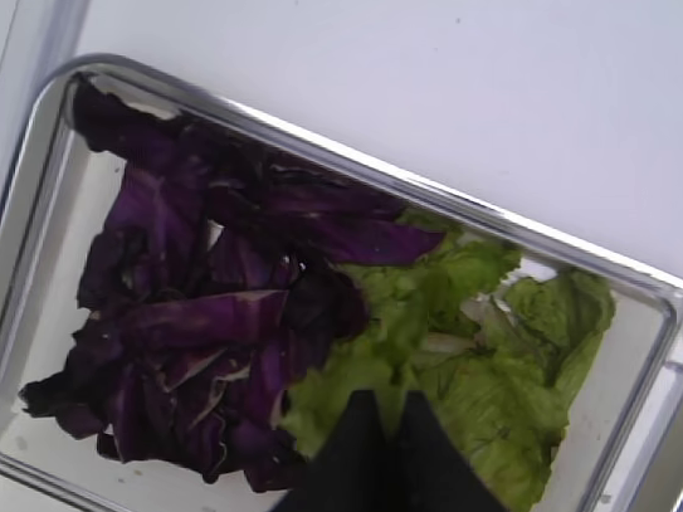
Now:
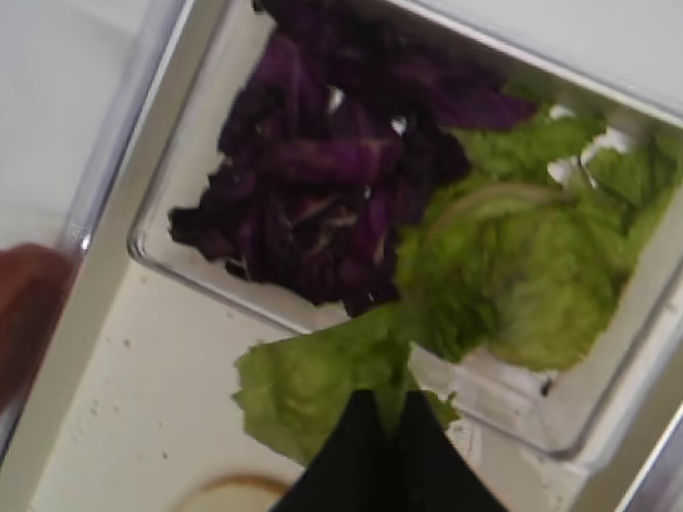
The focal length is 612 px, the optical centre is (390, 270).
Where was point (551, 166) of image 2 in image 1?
[463, 304]
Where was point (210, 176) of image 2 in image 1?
[74, 333]
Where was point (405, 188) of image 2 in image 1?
[297, 340]
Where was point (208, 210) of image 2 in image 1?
[73, 376]
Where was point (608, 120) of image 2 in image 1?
[522, 249]
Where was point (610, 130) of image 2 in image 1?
[526, 260]
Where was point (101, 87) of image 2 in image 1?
out of view
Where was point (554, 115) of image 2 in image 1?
[461, 244]
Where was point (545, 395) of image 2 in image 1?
out of view
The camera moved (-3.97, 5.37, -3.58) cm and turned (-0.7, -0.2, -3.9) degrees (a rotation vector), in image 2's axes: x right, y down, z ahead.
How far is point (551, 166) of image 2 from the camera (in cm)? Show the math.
Match in image 1: (463, 304)
Lens distortion: small
Corrected for the turn = (463, 304) rotated by (0.7, 0.2, 3.9) degrees = (463, 301)
Disparity in y = 301 - 166 = 135 px
Pixels from centre = 301 - 270 = 31 px
Depth = (focal length * move down - pixels from centre * move ahead) / disparity = (612 * 5.37 - 31 * (-3.58)) / 135 = (3286.44 - (-110.98)) / 135 = 3397.42 / 135 = 25.2 cm
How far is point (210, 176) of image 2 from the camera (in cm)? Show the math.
Match in image 1: (74, 333)
Lens distortion: small
Corrected for the turn = (74, 333) rotated by (0.7, 0.2, 3.9) degrees = (74, 304)
Disparity in x = 74 - 210 = -136 px
Pixels from centre = 74 - 390 = -316 px
Depth = (focal length * move right - pixels from centre * move ahead) / disparity = (612 * (-3.97) - (-316) * (-3.58)) / (-136) = (-2429.64 - 1131.28) / (-136) = -3560.92 / (-136) = 26.2 cm
